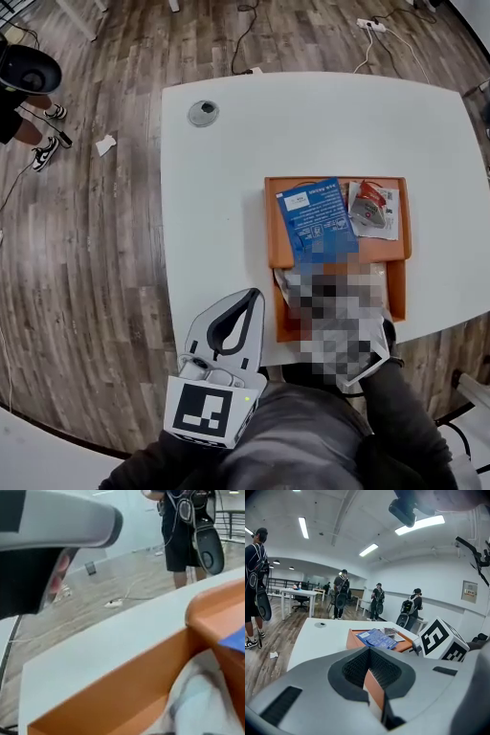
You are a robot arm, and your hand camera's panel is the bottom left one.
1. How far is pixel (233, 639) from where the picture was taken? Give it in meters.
0.068 meters or so.
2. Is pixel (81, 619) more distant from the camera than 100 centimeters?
yes
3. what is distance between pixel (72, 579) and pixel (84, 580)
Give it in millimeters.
Just about 636 millimeters.
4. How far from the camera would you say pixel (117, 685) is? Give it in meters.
Pixel (117, 685) sits about 0.101 meters away.
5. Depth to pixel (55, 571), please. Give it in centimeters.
12.7 centimeters or so.
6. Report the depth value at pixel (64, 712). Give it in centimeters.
Somewhere near 9.4 centimeters.
